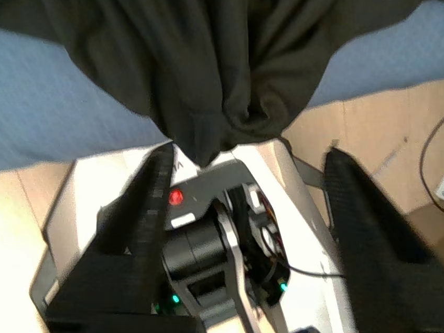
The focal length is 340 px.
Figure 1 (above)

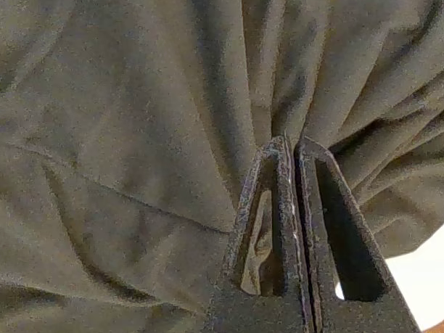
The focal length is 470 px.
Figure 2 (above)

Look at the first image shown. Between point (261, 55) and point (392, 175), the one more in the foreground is point (261, 55).
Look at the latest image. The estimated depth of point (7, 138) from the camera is 0.166m.
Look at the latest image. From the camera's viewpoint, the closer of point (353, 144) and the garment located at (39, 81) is the garment located at (39, 81).
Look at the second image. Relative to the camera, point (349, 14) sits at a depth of 0.190m.
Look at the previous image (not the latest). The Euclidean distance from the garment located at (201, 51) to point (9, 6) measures 0.119m.
